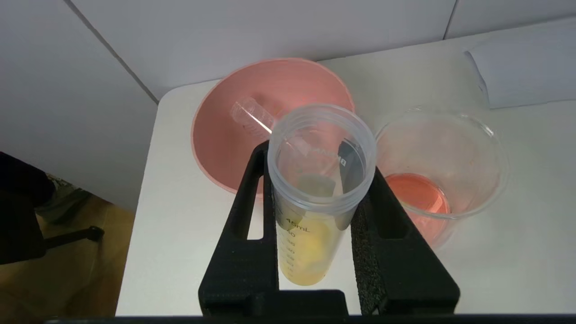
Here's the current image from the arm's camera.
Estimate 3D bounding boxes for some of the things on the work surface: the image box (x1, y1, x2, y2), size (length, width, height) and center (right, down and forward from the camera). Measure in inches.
1. clear plastic cup: [230, 97, 275, 141], [1.7, 1.2, 2.3], [-1.2, -1.5, 12.5] in

